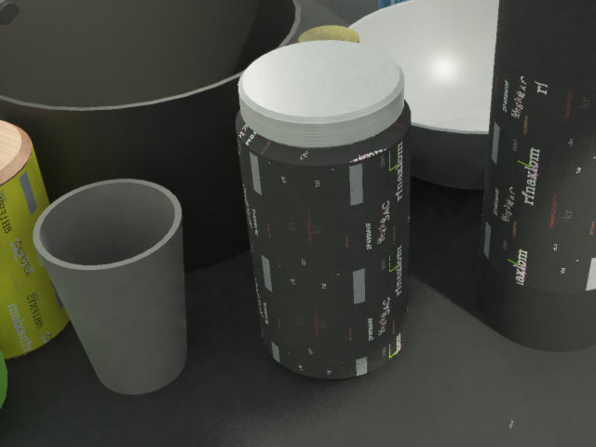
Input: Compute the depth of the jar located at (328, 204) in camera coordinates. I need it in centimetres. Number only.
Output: 37.3
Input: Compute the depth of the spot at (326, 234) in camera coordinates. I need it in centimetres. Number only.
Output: 38.3
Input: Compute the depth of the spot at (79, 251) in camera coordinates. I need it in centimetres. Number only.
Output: 44.1
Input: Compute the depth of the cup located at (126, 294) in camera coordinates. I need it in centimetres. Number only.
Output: 39.7
